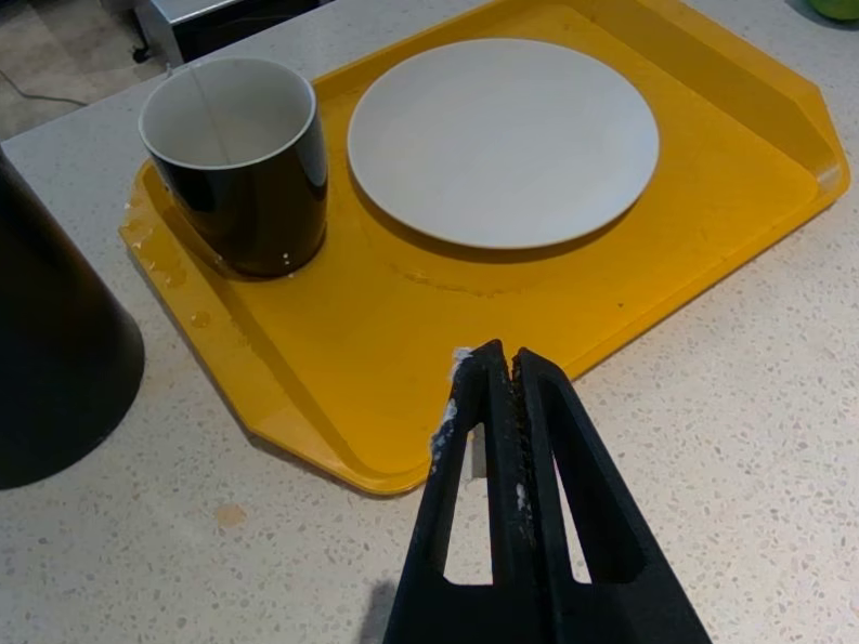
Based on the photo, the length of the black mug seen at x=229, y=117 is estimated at 117 millimeters.
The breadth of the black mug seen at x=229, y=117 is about 83 millimeters.
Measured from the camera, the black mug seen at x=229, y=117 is 401 millimeters away.
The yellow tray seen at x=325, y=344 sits 400 millimeters from the camera.
